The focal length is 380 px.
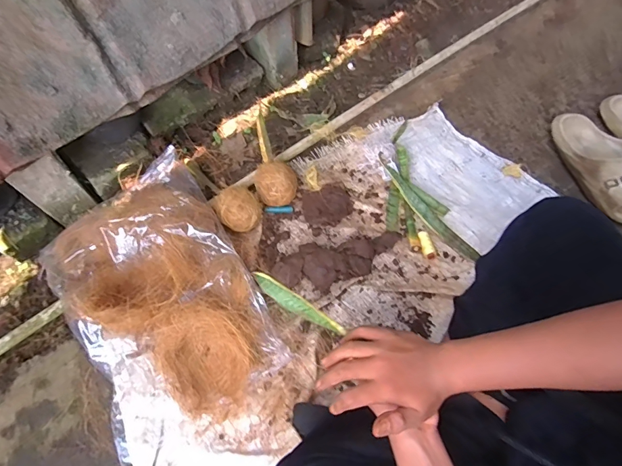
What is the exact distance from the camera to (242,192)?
0.720 m

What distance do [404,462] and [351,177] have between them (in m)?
0.553

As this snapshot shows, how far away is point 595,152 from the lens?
841mm

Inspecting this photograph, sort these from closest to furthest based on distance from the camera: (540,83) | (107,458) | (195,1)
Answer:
1. (195,1)
2. (107,458)
3. (540,83)

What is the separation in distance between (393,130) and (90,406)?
0.797 metres

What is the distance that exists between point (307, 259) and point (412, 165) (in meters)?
0.336

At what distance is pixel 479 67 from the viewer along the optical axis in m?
0.984

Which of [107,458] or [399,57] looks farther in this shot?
[399,57]

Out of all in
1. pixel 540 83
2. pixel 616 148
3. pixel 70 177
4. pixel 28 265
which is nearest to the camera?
pixel 70 177

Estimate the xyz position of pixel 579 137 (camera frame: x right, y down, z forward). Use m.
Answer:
(0.596, -0.213, 0.863)

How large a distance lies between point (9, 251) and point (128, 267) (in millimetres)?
258

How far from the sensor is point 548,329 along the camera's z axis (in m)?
0.387

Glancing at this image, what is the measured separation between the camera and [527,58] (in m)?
1.009

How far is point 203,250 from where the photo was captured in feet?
2.176

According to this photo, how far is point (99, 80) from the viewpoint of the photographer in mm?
496

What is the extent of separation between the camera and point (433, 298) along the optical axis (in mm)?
716

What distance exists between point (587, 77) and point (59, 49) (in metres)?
1.147

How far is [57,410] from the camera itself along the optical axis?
61.2cm

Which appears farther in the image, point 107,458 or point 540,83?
point 540,83

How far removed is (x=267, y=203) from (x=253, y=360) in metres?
0.302

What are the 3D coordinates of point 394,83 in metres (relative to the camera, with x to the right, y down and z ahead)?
(0.202, -0.362, 0.931)

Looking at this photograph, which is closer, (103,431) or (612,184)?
(103,431)

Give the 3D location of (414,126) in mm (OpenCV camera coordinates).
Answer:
(239, -245, 888)
